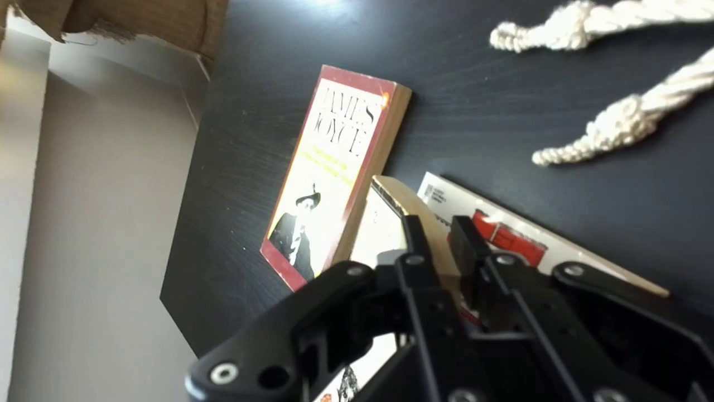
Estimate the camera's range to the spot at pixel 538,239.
Approx. 19.8 centimetres.
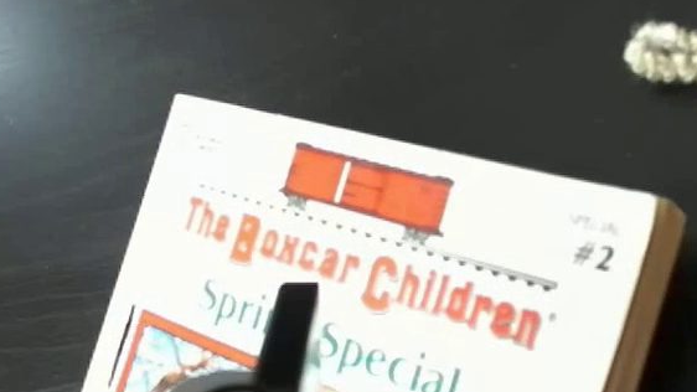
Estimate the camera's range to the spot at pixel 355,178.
Approx. 20.5 centimetres.
